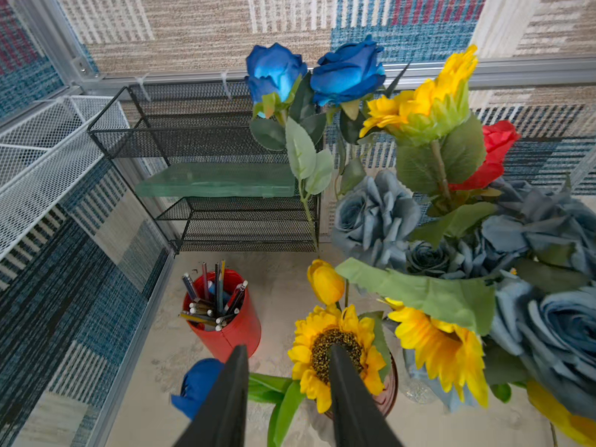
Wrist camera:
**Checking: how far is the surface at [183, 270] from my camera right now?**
631 mm.

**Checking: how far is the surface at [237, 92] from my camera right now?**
411 mm.

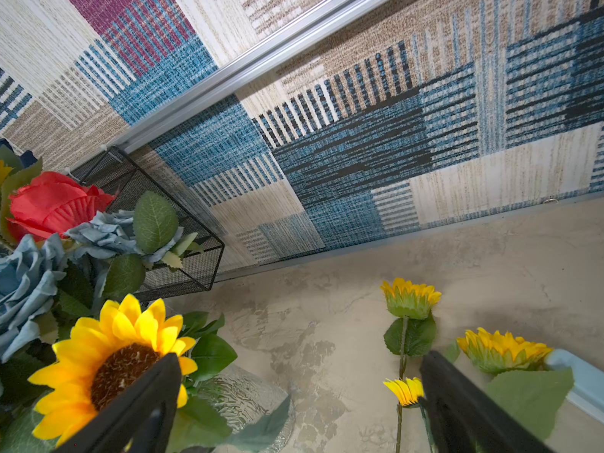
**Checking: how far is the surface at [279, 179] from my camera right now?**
508 mm.

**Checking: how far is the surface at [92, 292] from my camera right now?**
222 mm.

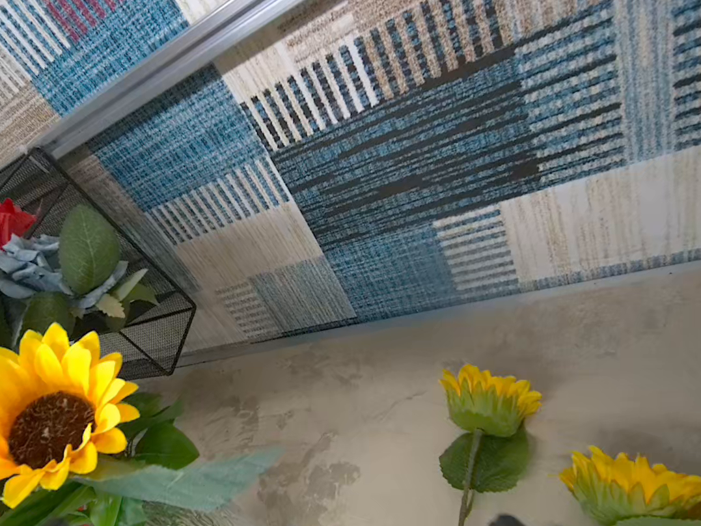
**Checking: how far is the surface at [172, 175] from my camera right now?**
535 mm.

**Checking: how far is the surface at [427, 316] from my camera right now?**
576 mm.

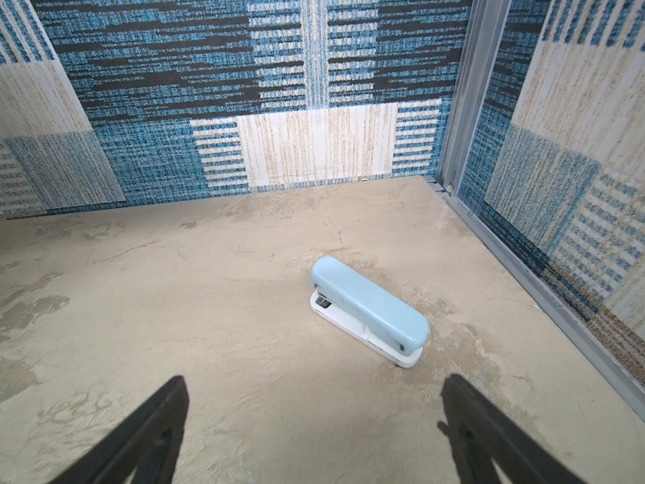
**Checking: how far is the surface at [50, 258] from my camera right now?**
336 mm.

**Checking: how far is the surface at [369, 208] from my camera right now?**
399 mm.

